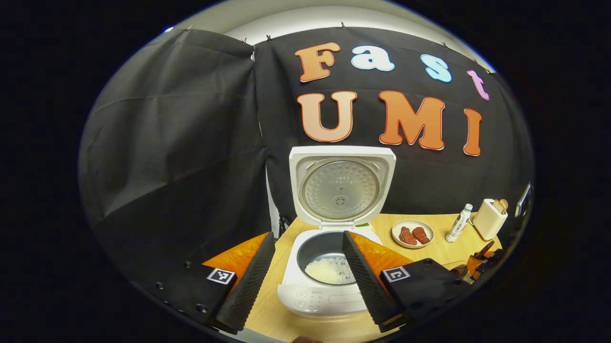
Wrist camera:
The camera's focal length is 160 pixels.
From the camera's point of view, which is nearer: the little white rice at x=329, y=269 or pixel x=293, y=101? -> The little white rice at x=329, y=269 is in front.
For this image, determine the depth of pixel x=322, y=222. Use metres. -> That's 0.428 metres.
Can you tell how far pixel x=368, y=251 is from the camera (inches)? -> Roughly 4.0 inches from the viewpoint.
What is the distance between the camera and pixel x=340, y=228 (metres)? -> 0.423 metres, roughly.
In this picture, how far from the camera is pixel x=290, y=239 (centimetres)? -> It's about 60.7 centimetres away.
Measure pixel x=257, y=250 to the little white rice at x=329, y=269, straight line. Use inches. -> Estimated: 14.5 inches.
